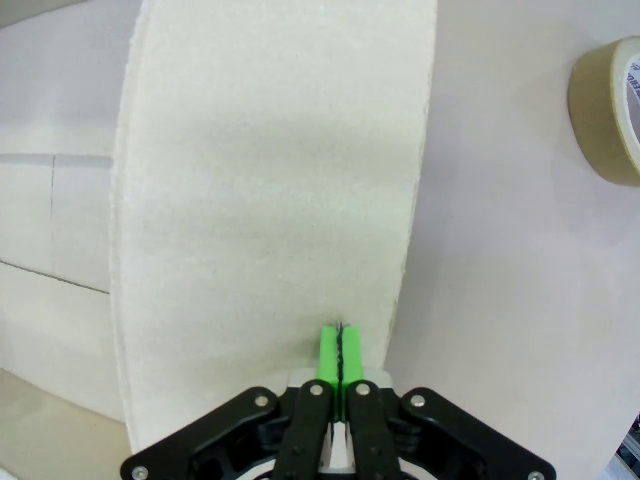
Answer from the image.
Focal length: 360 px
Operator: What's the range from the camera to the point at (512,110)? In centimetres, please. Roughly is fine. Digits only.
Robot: 20
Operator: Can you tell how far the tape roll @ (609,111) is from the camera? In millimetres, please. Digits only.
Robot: 156
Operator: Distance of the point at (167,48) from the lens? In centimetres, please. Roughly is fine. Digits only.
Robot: 10
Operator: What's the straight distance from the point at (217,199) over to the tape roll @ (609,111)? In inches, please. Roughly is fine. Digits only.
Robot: 9
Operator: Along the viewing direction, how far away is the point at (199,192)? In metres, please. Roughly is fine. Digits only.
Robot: 0.11
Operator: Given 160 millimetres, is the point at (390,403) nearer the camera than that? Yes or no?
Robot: yes
